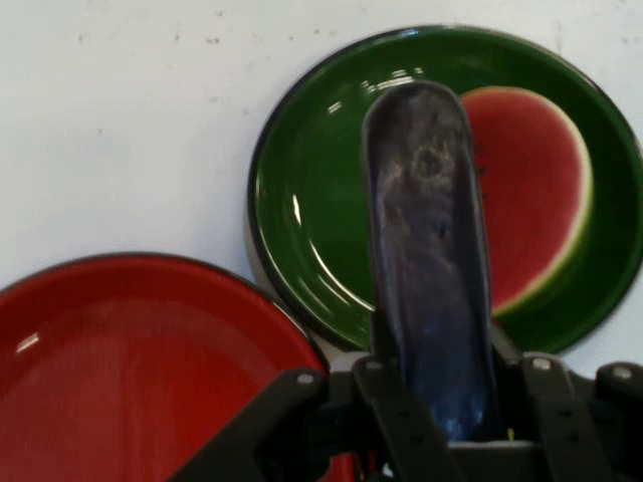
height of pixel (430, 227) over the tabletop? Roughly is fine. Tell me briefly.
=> Its height is 183 millimetres.
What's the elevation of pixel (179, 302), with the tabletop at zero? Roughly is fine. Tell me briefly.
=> It's 20 millimetres up.
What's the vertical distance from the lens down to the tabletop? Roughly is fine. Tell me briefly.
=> It's 336 millimetres up.
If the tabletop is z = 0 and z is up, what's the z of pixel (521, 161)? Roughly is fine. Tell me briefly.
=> It's 41 millimetres up.
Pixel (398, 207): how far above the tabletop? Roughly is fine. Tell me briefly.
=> Its height is 183 millimetres.
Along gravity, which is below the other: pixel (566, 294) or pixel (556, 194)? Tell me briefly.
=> Pixel (566, 294) is lower.
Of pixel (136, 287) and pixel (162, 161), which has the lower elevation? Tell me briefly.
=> Pixel (162, 161) is lower.
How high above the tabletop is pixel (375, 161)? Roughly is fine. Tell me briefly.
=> It's 183 millimetres up.
